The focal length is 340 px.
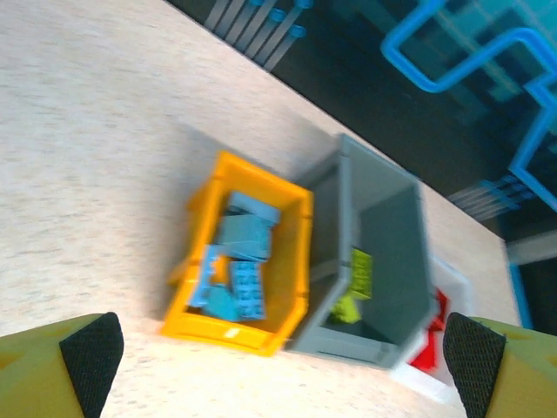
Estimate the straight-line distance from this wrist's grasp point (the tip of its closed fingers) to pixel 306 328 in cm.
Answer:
26.4

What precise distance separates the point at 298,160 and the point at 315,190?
0.10 m

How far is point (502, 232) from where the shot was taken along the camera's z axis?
835 millimetres

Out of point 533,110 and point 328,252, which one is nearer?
point 328,252

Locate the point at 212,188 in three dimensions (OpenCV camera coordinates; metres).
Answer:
(-0.062, -0.019, 0.322)

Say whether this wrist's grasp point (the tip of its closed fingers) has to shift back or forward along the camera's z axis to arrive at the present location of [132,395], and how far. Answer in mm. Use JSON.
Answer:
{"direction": "forward", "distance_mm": 196}

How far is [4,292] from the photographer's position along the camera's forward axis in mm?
267

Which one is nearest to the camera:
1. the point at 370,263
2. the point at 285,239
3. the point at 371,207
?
the point at 285,239

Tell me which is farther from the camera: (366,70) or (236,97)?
(366,70)

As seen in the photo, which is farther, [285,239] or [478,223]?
[478,223]

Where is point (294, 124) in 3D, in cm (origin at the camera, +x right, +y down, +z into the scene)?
(2.7, -13.7, 55.6)

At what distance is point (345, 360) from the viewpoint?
38.1cm

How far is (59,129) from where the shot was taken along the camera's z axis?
0.34 m

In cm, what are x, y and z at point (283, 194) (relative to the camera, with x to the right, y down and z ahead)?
(0.6, -1.6, 39.0)

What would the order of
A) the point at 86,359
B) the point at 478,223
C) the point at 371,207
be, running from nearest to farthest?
the point at 86,359, the point at 371,207, the point at 478,223

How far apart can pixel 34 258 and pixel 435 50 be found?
22.18 inches

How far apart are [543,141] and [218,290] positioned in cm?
62.9

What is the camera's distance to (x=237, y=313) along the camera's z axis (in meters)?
0.34

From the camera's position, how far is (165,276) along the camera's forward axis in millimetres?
344

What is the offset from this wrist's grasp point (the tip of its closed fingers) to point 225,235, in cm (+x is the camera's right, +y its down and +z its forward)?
(-5.7, -0.6, 26.4)

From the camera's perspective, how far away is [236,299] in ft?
1.16

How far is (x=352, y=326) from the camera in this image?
453 mm

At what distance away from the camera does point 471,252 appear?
736 millimetres

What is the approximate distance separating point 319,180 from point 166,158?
189 millimetres

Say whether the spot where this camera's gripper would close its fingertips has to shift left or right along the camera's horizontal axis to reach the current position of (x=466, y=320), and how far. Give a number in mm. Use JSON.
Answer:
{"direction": "right", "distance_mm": 45}

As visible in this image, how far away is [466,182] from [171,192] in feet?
2.02

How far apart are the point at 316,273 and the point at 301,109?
32.3cm
